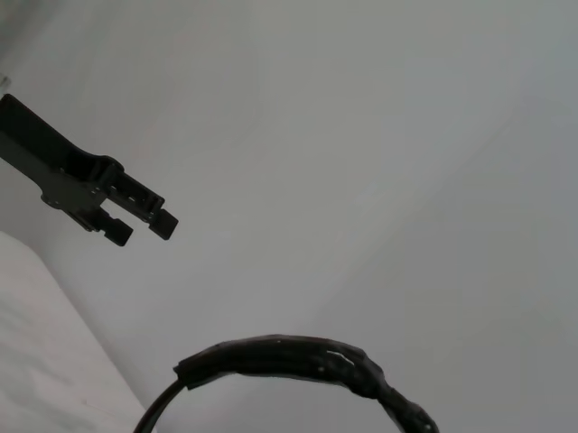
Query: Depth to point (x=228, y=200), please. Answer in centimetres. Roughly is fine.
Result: 63 centimetres
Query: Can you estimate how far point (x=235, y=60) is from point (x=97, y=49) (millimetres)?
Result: 252 millimetres
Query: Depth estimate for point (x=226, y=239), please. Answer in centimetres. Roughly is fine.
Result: 61 centimetres
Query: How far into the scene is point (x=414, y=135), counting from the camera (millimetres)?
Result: 561 millimetres
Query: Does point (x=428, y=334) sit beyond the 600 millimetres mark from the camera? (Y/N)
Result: N
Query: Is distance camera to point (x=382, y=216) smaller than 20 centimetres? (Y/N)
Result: N
